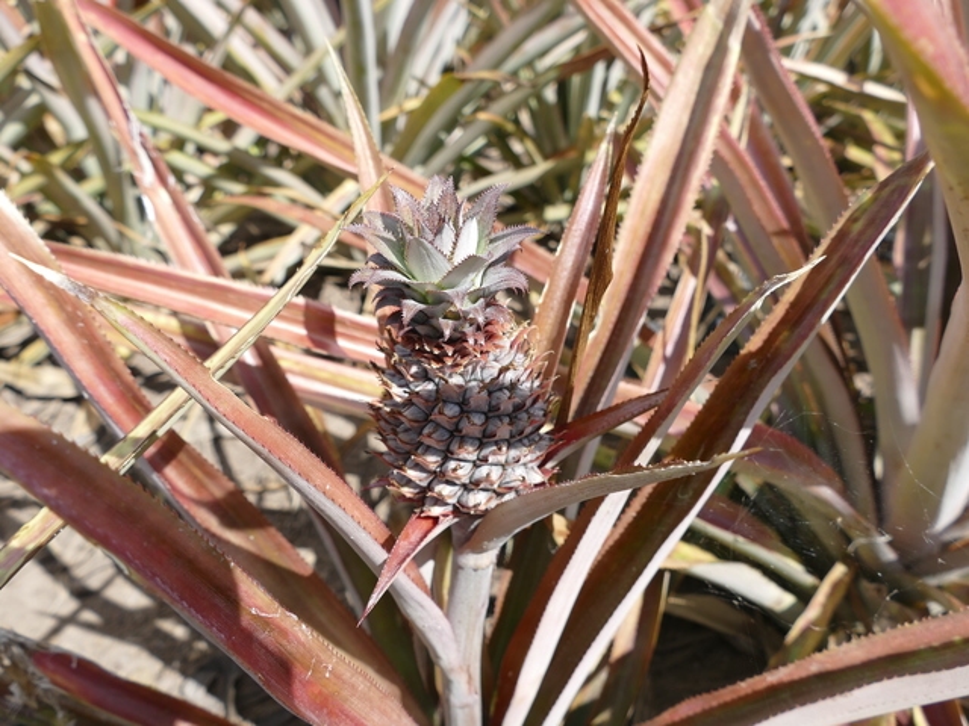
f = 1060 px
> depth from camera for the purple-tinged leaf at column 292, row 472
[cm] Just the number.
54.6
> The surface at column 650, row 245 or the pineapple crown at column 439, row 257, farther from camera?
surface at column 650, row 245
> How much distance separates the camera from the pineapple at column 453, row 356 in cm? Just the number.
58.0
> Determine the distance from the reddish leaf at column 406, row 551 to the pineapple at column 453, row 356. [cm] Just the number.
10.9
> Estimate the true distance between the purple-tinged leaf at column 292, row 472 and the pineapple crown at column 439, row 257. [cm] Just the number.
13.6
